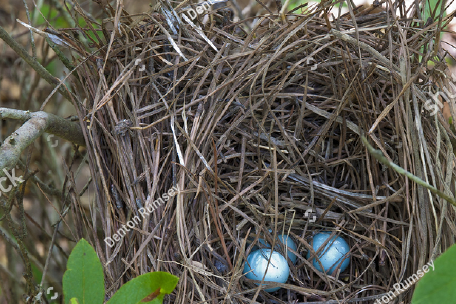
Is the nest cup seen at (266, 185) less than 22in away from where the picture was taken? Yes or no?
Yes
what depth is the blue egg seen at (281, 244) at
The depth is 17.3in.
Estimate how far from the lens point (351, 104) is.
Estimated at 16.7in.
How far into the scene is point (453, 135), counting from the camera?
Roughly 16.5in from the viewpoint.
How far from the camera would you say point (427, 233) is?
Close to 16.3in.
Distance of point (364, 257) from the lens?
17.3in.
I'm wondering how far the nest cup seen at (266, 185) is from point (453, 135).
I'd say 3.9in.
